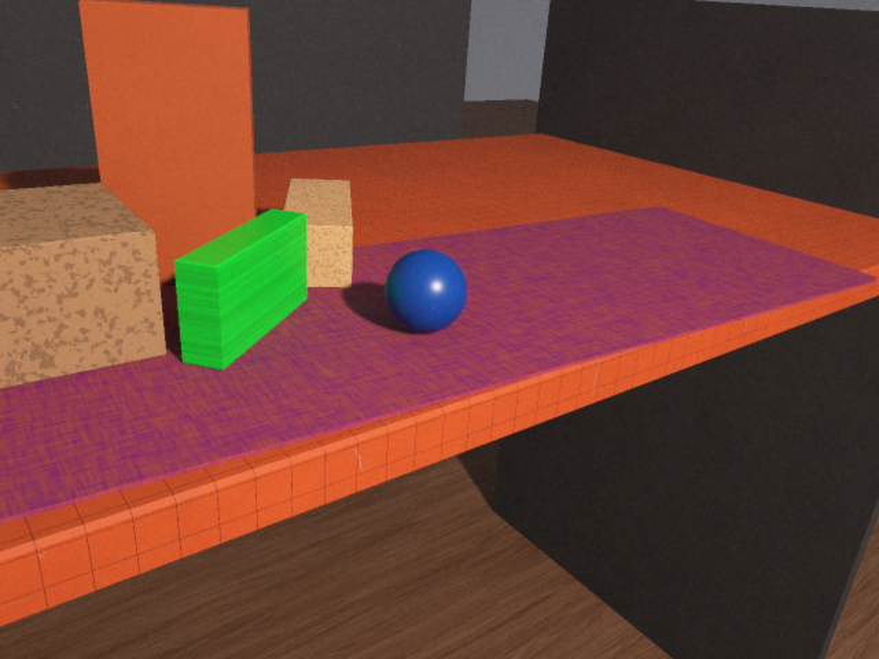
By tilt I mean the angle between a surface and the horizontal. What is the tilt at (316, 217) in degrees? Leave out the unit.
0
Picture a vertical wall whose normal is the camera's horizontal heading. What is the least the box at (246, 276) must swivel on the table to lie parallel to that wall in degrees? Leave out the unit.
75
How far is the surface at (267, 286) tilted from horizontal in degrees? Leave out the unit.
90
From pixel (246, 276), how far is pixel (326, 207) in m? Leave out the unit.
0.125
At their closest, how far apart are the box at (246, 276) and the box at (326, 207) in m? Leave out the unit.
0.011
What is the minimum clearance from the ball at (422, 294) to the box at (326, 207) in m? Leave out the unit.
0.046
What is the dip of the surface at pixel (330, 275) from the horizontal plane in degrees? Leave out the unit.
90
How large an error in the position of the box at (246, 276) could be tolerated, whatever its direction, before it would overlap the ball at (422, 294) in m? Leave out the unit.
0.050
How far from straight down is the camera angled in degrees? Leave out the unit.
66
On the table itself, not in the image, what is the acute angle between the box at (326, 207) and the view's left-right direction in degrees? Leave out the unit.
83
